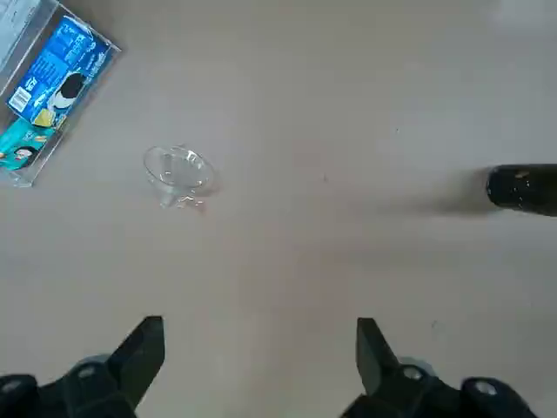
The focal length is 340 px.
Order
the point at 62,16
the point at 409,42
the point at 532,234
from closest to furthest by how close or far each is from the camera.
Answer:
the point at 62,16 < the point at 409,42 < the point at 532,234

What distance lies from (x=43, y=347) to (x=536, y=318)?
1006 millimetres

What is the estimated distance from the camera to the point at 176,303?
67.2 centimetres

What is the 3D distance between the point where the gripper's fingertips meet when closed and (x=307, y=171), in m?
0.506

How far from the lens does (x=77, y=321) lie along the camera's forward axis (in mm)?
675

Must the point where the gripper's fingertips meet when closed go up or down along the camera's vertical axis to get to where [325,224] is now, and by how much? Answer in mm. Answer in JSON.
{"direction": "up", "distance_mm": 31}

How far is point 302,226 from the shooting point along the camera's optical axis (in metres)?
0.655

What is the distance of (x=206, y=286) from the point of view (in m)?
0.668

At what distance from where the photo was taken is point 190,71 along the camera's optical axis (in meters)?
0.615

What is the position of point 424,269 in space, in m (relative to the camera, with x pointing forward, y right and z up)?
(0.669, 0.287, -0.111)

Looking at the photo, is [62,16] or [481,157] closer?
[62,16]

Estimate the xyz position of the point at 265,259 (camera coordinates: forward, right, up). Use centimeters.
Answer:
(66.2, -2.8, -9.0)

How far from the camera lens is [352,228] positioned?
656 mm

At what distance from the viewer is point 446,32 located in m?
0.610

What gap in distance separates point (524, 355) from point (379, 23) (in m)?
0.723

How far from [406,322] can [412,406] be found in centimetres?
66.5

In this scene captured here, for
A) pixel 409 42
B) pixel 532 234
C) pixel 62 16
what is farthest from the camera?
pixel 532 234

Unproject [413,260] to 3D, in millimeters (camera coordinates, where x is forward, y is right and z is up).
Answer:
(666, 265, -93)

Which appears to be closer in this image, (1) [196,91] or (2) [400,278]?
(1) [196,91]

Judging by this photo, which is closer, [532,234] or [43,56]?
[43,56]

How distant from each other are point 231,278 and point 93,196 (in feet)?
1.012

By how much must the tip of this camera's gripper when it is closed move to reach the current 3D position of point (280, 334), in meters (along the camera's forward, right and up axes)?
(0.527, 0.010, -0.194)

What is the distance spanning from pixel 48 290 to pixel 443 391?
0.769m

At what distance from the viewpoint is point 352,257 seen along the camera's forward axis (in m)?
0.664

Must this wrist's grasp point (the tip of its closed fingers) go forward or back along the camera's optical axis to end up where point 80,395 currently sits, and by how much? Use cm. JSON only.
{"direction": "back", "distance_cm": 7.0}

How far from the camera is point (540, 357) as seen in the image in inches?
27.39

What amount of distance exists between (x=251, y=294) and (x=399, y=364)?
0.586 metres
